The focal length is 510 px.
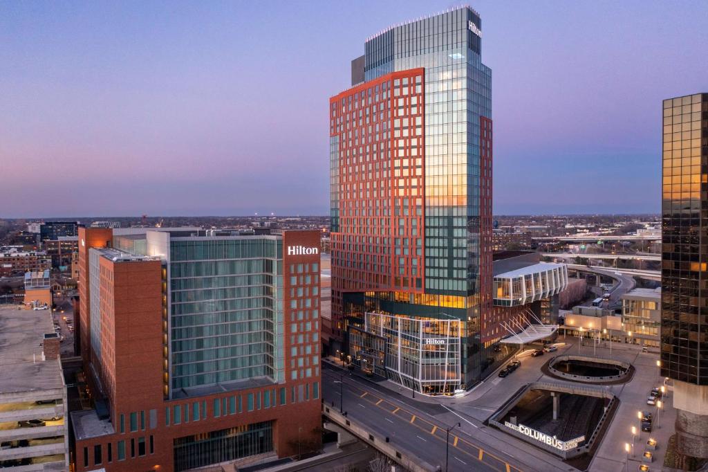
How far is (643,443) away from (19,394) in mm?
89243

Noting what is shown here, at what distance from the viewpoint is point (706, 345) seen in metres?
73.8

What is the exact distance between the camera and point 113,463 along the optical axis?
236 ft

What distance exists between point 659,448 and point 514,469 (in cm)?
2459

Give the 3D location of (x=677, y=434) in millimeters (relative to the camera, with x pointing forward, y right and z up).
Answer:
(77188, 48845, -29974)

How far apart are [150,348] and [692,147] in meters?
84.8

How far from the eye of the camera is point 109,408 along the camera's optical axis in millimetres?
78312

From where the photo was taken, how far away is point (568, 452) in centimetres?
7350

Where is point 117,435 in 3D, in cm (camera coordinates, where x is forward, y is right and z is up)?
(7200, -3331, -2806)

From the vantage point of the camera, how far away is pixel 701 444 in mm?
74312

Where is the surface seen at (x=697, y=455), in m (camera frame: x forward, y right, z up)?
(73.69, 49.52, -31.50)

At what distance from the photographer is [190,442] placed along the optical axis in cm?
7950

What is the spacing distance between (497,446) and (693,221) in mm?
44068

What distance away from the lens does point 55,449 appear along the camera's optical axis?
224 feet

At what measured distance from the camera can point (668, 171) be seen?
78.2 metres

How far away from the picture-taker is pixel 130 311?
73.3 meters

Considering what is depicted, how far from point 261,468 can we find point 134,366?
82.1 feet

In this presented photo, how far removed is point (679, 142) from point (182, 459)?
294 feet
